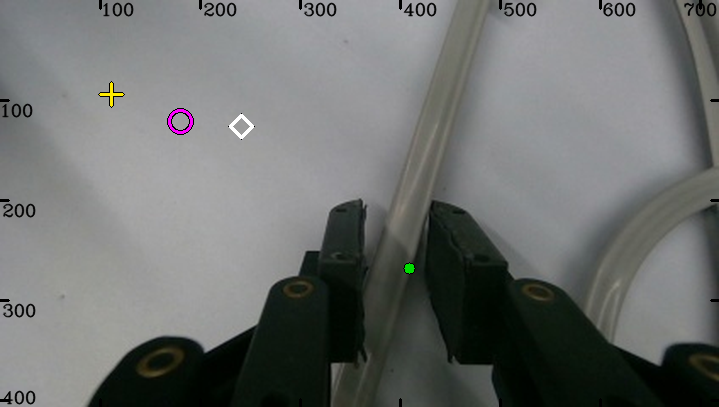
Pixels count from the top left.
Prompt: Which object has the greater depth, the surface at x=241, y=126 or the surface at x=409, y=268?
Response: The surface at x=241, y=126

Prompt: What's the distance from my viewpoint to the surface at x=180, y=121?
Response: ~5.2 inches

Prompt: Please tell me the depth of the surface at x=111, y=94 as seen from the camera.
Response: ~5.4 inches

